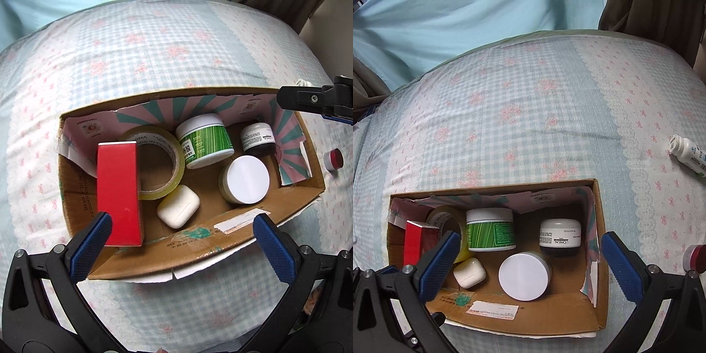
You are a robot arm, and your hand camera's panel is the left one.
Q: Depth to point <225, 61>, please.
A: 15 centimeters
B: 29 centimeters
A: B: 29 centimeters
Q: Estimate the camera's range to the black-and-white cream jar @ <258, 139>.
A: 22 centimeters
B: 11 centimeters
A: A: 22 centimeters
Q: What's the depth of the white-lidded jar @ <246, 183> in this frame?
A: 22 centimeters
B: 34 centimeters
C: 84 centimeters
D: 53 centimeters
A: A: 22 centimeters
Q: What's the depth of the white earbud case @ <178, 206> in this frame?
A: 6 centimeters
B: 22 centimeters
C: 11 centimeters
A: B: 22 centimeters
